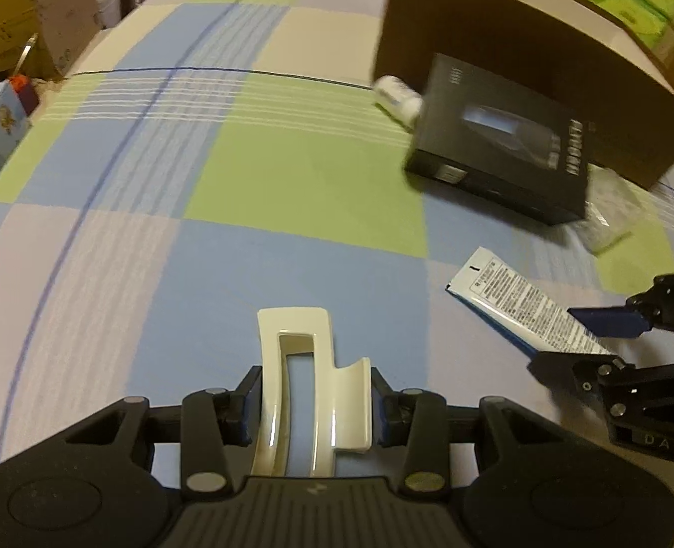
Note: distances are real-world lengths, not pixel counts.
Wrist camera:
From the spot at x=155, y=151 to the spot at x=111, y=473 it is 239 millimetres.
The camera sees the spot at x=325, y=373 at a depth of 153 millimetres.
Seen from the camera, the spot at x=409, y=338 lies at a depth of 192 millimetres.
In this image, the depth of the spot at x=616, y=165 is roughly 303 millimetres.
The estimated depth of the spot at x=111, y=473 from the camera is 53 millimetres.
